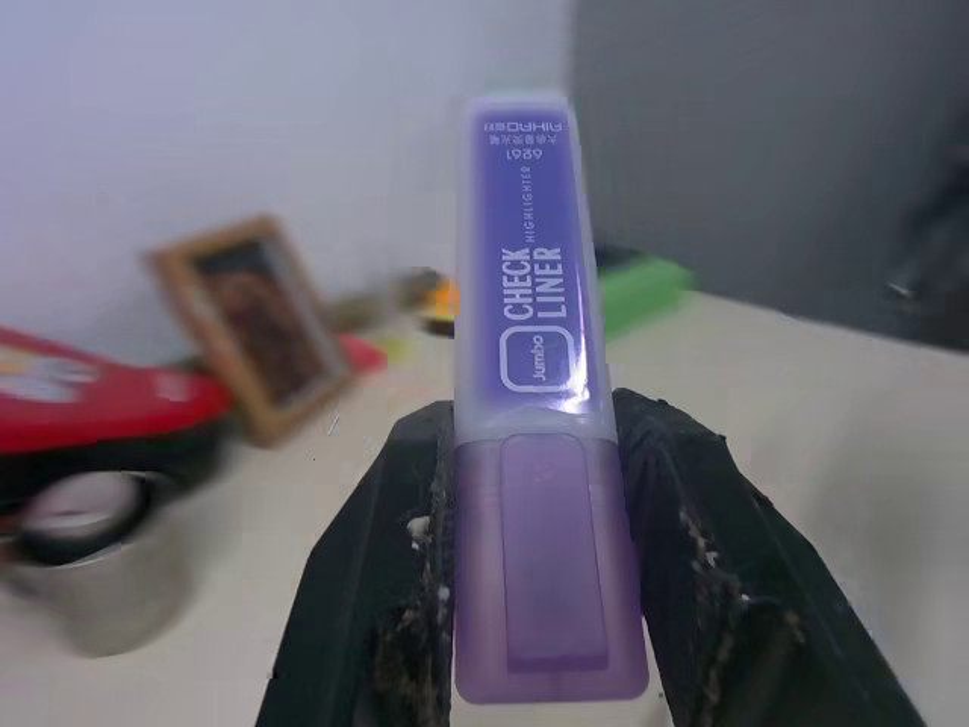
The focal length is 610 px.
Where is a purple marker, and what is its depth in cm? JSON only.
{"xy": [547, 599], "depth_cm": 7.7}
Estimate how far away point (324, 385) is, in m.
0.585
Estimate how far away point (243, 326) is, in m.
0.529
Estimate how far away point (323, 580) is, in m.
0.063
